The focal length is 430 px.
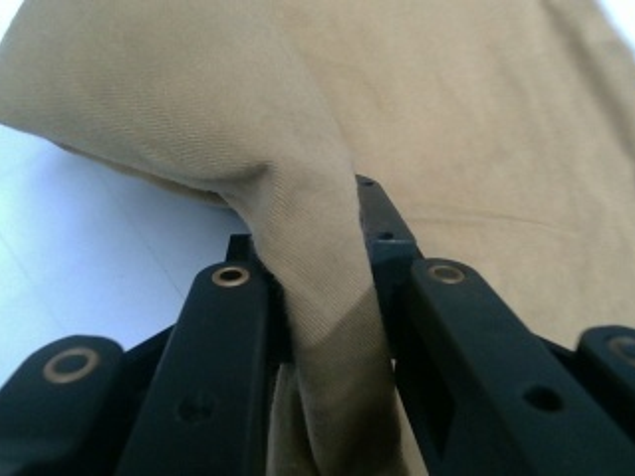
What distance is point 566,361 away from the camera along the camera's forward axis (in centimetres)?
7.0

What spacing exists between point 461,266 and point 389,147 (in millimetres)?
49

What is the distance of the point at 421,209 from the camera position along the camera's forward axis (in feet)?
0.396

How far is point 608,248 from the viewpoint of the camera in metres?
0.131

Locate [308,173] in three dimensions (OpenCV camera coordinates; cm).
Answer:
(-0.2, -1.3, 8.5)

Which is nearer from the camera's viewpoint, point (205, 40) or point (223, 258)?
point (205, 40)

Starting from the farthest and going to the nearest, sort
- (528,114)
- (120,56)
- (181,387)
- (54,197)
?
(528,114)
(54,197)
(120,56)
(181,387)

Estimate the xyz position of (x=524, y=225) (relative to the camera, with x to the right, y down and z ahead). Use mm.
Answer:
(60, -4, 128)

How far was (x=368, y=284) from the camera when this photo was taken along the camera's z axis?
0.278ft

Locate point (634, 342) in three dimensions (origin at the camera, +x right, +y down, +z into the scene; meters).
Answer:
(0.047, 0.015, 0.066)

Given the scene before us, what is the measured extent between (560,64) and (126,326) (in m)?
0.154

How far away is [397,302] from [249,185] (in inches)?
1.50

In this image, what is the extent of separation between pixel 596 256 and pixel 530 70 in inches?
2.38

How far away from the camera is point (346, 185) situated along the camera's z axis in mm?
89

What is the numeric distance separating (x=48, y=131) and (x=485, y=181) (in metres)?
0.112

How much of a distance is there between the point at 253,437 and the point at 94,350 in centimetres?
2.9

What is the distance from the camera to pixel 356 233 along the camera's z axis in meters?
0.086

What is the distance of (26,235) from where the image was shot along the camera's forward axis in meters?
0.111

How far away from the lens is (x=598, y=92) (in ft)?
0.464

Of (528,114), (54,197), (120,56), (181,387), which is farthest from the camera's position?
(528,114)

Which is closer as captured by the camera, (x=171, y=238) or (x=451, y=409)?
(x=451, y=409)

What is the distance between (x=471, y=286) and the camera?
78 millimetres

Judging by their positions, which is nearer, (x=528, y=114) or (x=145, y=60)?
(x=145, y=60)
